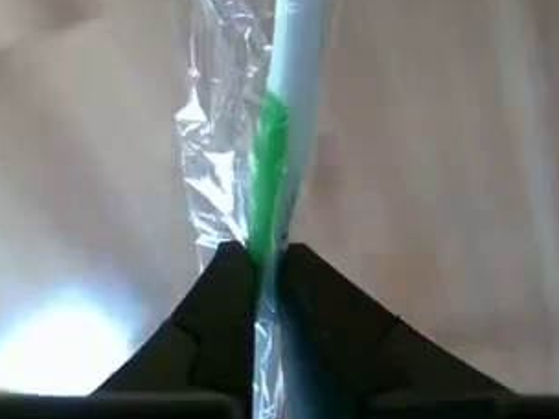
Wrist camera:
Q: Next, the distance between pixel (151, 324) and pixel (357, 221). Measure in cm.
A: 9.4 centimeters
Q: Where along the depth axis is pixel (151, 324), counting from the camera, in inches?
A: 7.8 inches
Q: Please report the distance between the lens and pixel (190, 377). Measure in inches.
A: 2.4 inches
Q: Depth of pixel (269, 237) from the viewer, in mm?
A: 101 millimeters
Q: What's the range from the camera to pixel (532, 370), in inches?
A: 5.8 inches
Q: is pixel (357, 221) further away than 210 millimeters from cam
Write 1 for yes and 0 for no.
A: 0
